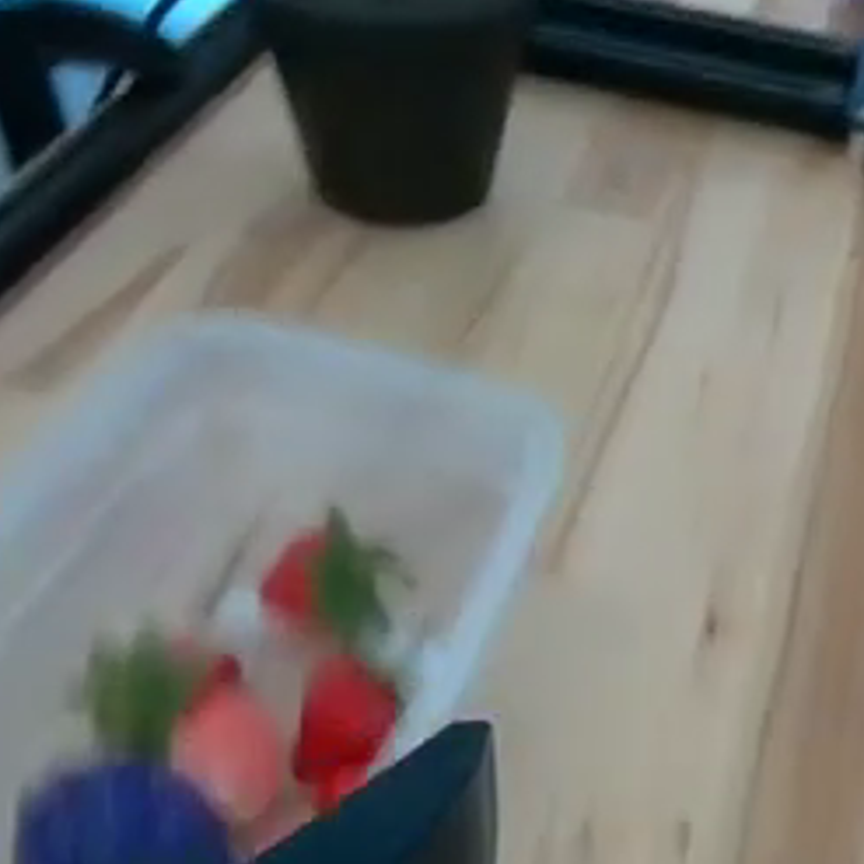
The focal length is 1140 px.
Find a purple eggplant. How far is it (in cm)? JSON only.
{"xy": [120, 834], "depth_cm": 25.2}
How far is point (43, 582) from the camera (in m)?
0.346
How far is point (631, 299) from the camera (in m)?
0.473
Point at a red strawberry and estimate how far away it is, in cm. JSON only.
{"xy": [348, 725], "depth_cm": 29.6}
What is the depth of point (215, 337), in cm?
30.7
